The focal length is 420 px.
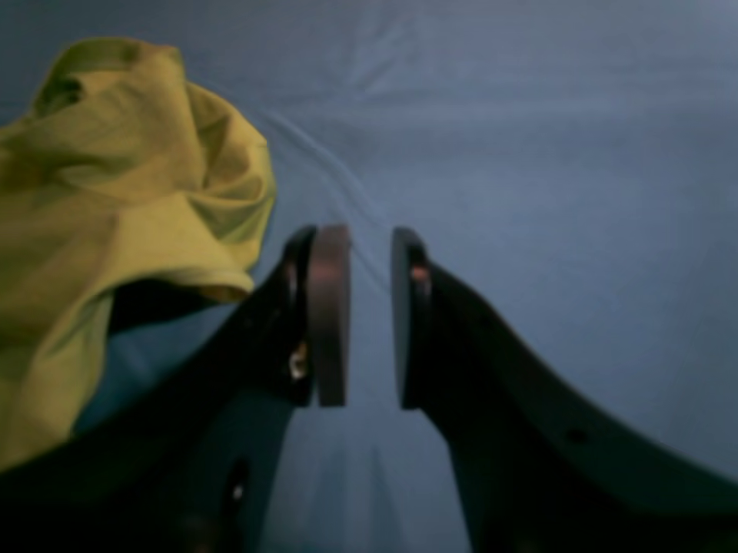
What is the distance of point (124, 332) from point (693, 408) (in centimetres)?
27.0

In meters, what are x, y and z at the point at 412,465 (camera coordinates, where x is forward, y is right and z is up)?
(0.183, 0.019, -0.082)

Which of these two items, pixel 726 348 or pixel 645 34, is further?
pixel 645 34

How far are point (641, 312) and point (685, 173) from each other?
0.071 metres

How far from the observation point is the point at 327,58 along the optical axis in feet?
0.841

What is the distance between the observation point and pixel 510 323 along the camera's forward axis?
0.192 metres

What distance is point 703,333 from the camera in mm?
176

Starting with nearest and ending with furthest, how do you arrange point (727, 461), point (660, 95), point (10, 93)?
1. point (727, 461)
2. point (660, 95)
3. point (10, 93)

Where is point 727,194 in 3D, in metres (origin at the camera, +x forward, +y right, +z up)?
(0.189, 0.162, 0.037)

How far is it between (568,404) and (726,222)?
0.186 metres

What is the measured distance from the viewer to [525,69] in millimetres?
228

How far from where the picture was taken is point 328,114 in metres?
0.244

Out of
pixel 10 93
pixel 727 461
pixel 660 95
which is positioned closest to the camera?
pixel 727 461

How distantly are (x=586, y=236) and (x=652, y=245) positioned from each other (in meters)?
0.028

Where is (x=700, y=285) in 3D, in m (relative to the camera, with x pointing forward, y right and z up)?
(0.181, 0.143, -0.004)

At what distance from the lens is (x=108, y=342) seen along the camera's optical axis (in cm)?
22.7

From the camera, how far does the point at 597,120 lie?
21.2 centimetres

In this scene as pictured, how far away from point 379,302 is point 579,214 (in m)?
0.104

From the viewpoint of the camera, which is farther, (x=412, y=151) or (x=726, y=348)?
(x=412, y=151)

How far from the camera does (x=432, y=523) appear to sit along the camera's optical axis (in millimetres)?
176

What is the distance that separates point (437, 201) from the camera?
21.6 cm

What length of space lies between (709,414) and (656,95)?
152 mm

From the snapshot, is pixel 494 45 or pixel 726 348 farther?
pixel 494 45
